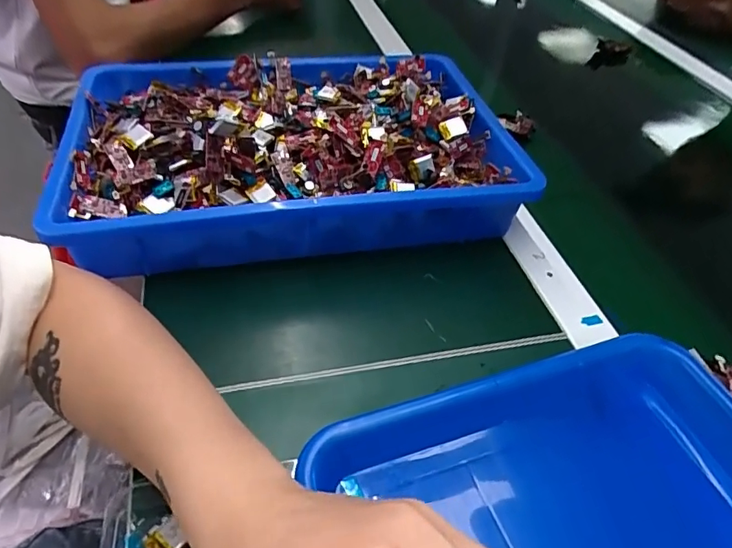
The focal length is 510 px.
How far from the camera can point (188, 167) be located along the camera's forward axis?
411 millimetres

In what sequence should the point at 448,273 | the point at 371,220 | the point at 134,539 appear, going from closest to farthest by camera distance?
the point at 134,539 < the point at 371,220 < the point at 448,273

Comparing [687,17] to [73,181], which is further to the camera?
[687,17]

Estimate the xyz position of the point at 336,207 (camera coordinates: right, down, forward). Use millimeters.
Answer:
(-21, -48, 359)

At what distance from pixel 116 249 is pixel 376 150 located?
206mm

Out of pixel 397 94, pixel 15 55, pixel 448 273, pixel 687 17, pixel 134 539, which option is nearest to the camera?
pixel 134 539

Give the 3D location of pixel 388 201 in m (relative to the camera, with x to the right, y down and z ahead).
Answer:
(0.016, -0.052, 0.367)

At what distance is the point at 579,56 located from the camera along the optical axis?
1115 millimetres

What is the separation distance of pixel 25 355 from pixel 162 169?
186mm

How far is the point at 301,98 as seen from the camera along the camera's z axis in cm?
48.1

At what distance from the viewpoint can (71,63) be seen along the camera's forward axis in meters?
0.654

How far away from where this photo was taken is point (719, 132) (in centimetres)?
132.4

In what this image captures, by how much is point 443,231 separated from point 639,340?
0.164 metres

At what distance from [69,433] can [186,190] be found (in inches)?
25.10

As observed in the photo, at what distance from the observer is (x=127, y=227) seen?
33.7cm

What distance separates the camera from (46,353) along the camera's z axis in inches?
10.58

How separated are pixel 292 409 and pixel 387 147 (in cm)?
21.0

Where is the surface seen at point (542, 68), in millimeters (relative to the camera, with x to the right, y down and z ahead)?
(398, -466, 1166)

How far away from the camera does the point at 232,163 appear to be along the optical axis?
40.7cm

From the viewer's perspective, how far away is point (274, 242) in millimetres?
385

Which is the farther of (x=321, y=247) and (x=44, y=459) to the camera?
(x=44, y=459)

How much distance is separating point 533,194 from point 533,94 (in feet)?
3.190

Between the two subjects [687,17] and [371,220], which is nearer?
[371,220]
